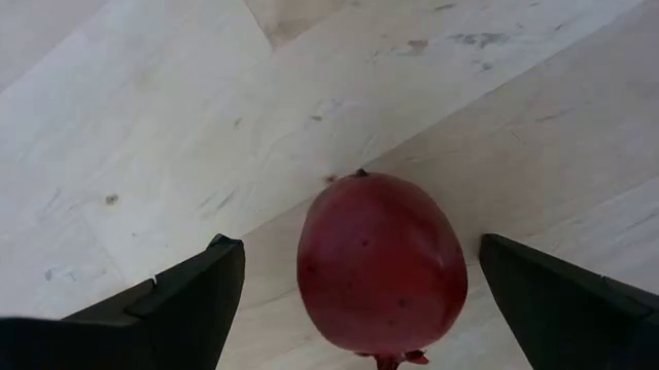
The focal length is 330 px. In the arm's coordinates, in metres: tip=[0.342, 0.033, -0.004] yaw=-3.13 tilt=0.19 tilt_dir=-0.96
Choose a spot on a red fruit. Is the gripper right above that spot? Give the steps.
Red fruit: pixel (383, 268)
Where the gripper would land: (362, 246)
Error right in the image ≈ 0.005 m
Error up in the image ≈ 0.009 m (measured in the arm's xy plane; from this camera angle, the point appears below the landing spot)
Image right, in the arm's axes = (cos(yaw), sin(yaw)) = (cos(-3.13), sin(-3.13)) = (-1.000, -0.012)
Image up, in the arm's axes = (-sin(yaw), cos(yaw)) = (0.012, -1.000)
Move = error right × image right + error up × image up = 0.005 × (-1.000, -0.012) + 0.009 × (0.012, -1.000) = (-0.005, -0.009) m
Goal = tip + move = (0.342, 0.033) + (-0.005, -0.009) = (0.337, 0.024) m
Distance to move = √((-0.005)² + (-0.009)²) = 0.010 m
Lined up (within 0.02 m)? 0.010 < 0.02, so yes
